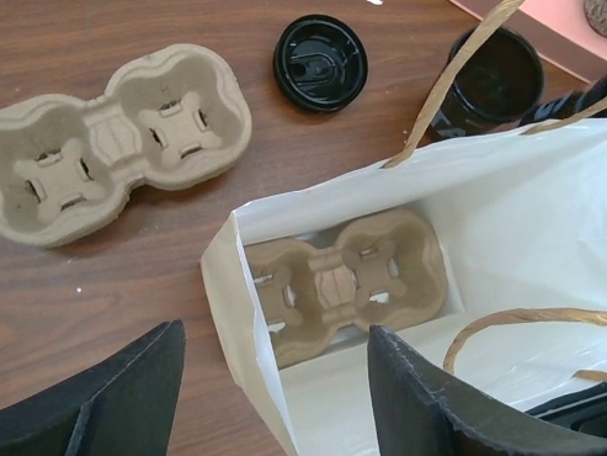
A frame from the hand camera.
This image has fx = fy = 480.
What's the camera's distance to the loose black lid at (320, 63)? (Unit: cm) Round it.
=> Roughly 47 cm.
what is distance of the tan pulp carrier at (342, 279) to the camera
(Unit: cm) Round it.
=> 47 cm.
Along the viewing direction, how far away is the point at (0, 19)? (Unit: cm) Round it.
=> Estimated at 43 cm.
